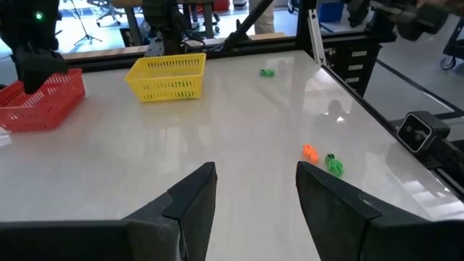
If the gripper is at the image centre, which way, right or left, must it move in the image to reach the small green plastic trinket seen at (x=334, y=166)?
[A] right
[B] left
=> A
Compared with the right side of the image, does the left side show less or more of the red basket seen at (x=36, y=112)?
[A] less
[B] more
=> B
